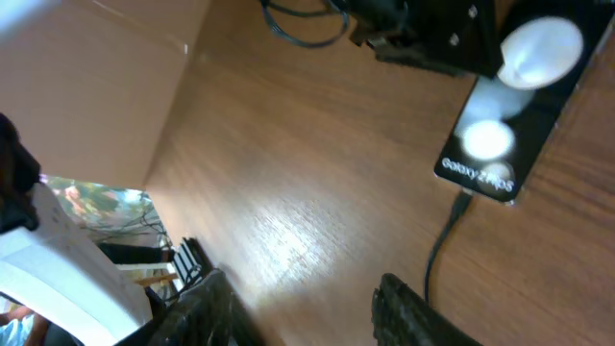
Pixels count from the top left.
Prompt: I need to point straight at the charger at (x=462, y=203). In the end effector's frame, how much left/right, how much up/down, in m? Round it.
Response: right by 0.14, down by 0.06

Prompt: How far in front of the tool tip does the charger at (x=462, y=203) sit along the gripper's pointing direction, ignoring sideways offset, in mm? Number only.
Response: 162

